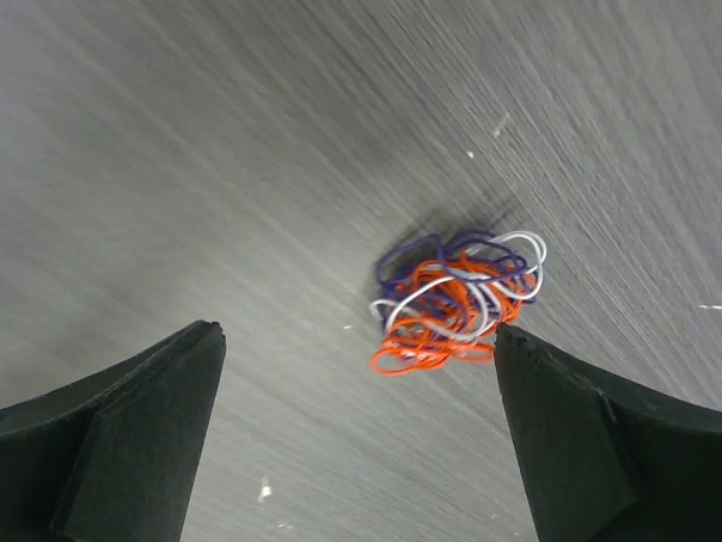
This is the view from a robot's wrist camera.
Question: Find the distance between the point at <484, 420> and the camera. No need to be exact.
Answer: 11 inches

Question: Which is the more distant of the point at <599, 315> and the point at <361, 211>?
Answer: the point at <599, 315>

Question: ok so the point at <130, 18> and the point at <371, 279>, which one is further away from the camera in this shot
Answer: the point at <371, 279>

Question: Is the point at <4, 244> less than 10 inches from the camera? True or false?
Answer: true

